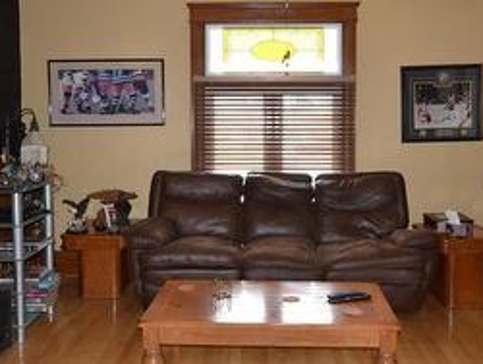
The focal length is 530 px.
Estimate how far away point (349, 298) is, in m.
3.093
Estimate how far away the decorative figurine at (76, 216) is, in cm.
458.2
